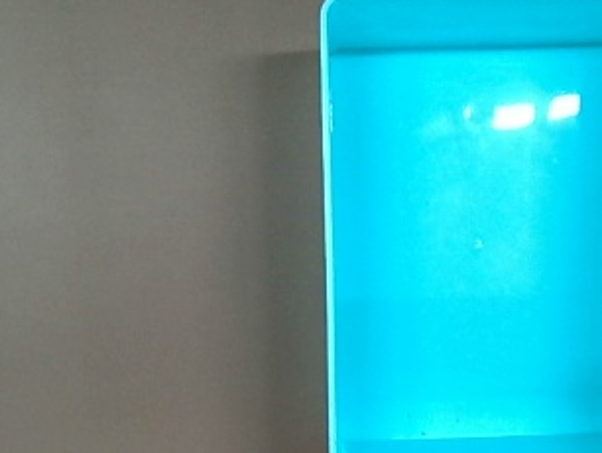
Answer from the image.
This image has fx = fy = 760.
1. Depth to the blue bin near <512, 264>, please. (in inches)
23.2 in
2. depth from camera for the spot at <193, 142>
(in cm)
58.2 cm
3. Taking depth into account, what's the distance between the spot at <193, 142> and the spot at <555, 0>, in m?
0.266 m
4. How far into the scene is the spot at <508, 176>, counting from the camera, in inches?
23.3 in
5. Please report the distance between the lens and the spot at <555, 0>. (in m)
0.502 m
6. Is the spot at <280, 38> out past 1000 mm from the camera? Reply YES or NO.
NO
